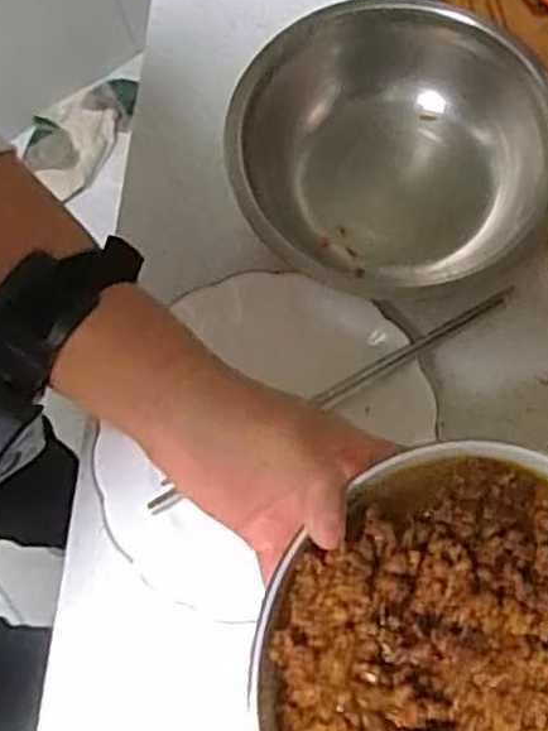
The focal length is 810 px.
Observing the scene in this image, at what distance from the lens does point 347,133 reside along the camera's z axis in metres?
0.55

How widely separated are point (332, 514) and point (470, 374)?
212mm

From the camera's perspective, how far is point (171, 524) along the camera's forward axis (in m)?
0.48

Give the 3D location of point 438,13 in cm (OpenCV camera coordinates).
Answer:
(10.8, -23.3, 49.5)

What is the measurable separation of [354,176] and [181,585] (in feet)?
0.91

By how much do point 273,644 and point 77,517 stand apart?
21.2cm

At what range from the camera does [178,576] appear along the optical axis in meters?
0.47

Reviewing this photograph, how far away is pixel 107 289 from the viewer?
365 millimetres

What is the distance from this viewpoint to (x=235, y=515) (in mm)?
379

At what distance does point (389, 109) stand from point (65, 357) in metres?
0.30

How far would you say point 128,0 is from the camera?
4.365 feet

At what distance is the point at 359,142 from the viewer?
0.55m

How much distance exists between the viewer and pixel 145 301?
36.8cm

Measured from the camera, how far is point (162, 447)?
36.7 cm

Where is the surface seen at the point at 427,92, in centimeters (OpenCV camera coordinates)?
(10.6, -18.9, 52.9)

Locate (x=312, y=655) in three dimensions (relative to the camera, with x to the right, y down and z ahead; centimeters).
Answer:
(1.6, 10.0, 31.2)

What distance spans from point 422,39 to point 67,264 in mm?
296
